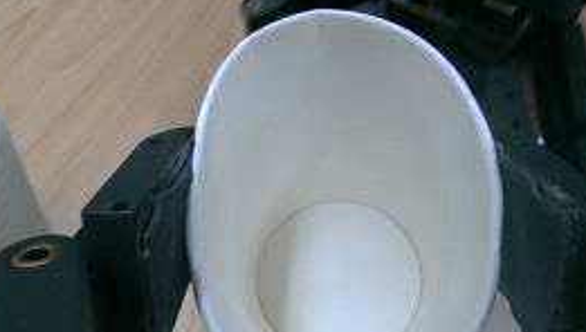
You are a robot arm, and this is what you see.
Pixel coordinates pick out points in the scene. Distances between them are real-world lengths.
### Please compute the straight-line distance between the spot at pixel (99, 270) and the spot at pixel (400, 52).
~7.0 cm

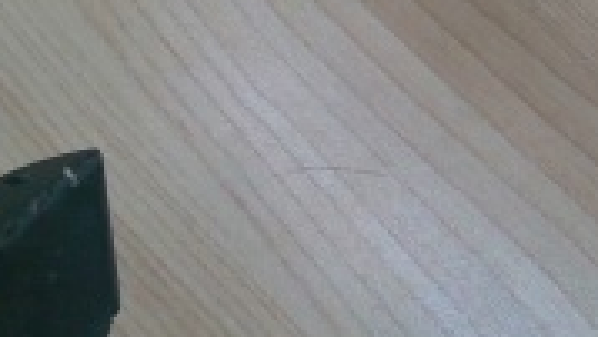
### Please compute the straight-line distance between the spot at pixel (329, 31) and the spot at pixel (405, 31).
~1.9 cm

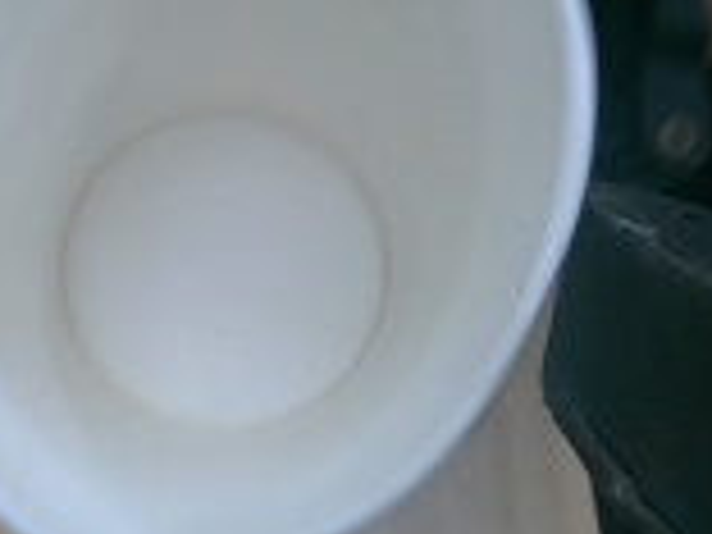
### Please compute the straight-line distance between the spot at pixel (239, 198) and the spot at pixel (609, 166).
~6.5 cm

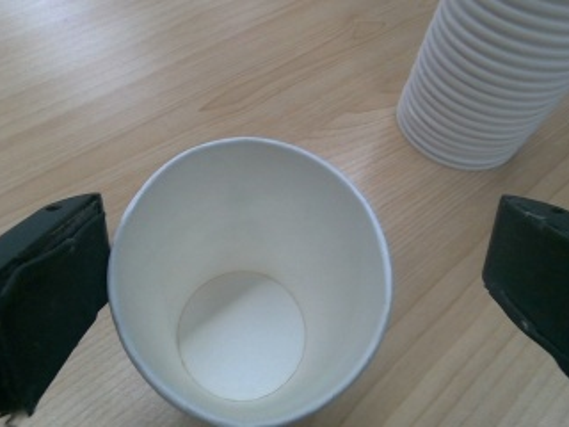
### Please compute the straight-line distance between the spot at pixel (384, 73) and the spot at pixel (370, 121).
~4.6 cm

